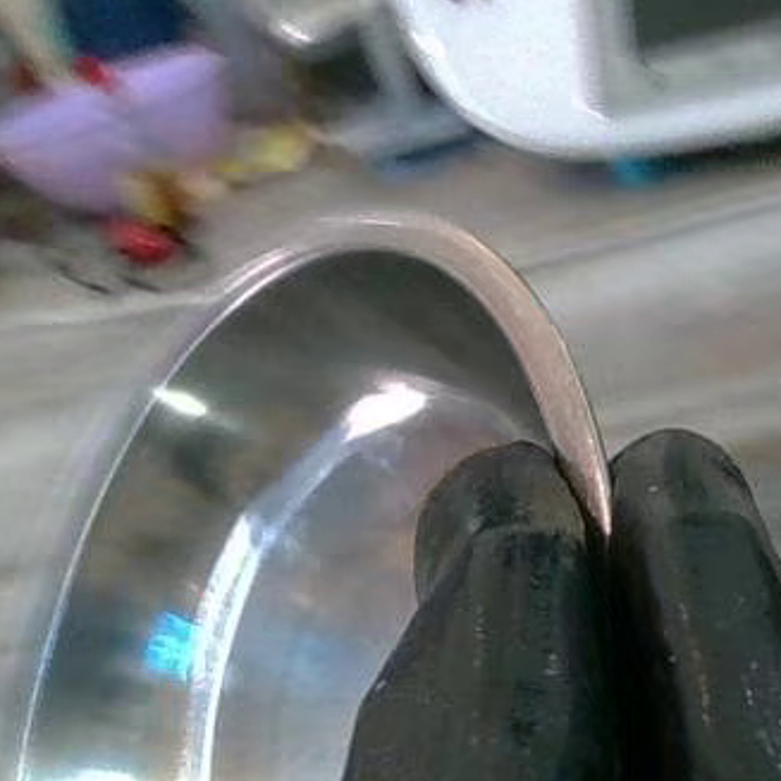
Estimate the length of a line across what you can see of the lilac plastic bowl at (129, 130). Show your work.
Actual span ≈ 12.1 cm
Edges: (16, 176), (227, 92)
Span in pixels = √((227 - 16)² + (176 - 92)²) = 227 px
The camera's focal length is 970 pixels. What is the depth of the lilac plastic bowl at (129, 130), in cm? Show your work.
Distance from the camera = focal length · actual span / span in pixels = 970 · 12.1 / 227 = 51.7 cm
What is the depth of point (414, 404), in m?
0.162
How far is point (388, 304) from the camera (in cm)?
15.1
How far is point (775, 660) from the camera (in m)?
0.065
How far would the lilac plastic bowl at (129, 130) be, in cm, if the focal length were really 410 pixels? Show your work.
Distance from the camera = focal length · actual span / span in pixels = 410 · 12.1 / 227 = 21.9 cm
